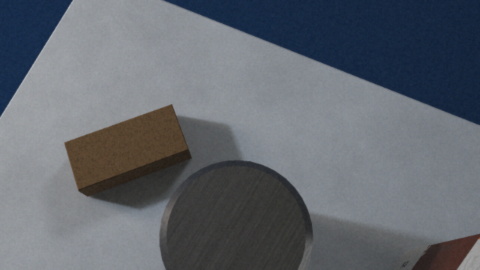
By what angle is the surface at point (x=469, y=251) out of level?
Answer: 90 deg
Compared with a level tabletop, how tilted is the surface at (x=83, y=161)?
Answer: 0 deg
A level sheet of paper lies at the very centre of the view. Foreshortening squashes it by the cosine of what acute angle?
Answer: 17 deg
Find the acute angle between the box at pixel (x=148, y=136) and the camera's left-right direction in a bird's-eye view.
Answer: 21 deg
